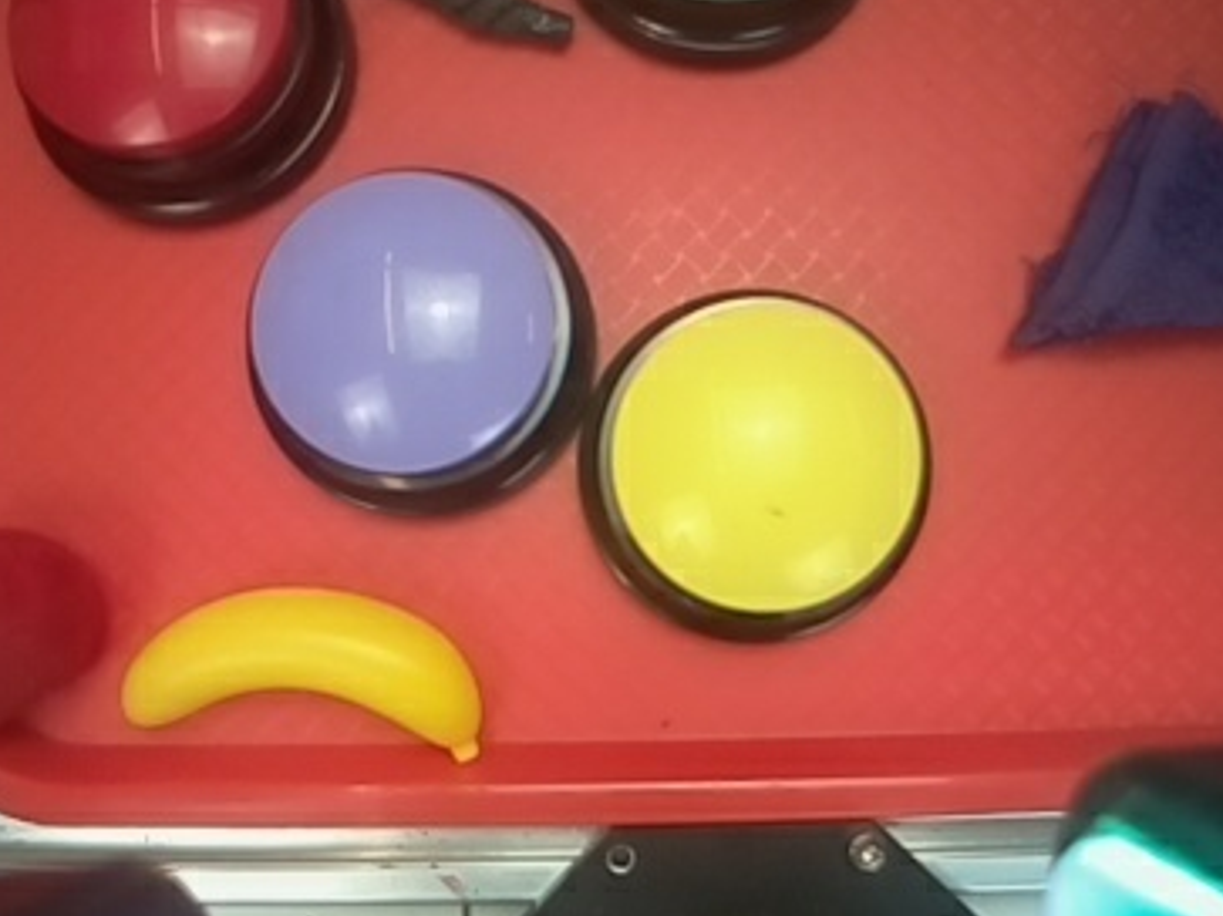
From the camera's view, to reach the red button seen at (160, 8), which way must the purple button seen at (412, 321) travel horizontally?
Left

The purple button seen at (412, 321): which way does the yellow button seen at (766, 456) have to move to get there, right or left?
Left

In this photo, would you say the red tray seen at (1120, 520) is down or up from the red button seen at (160, 8)?
Down

Which way along the image's horizontal axis does the red tray seen at (1120, 520) need to go to meet the red button seen at (160, 8)? Reply with left or right.
Left

Is the yellow button seen at (766, 456) more than 40 mm wide from edge to edge?
Yes

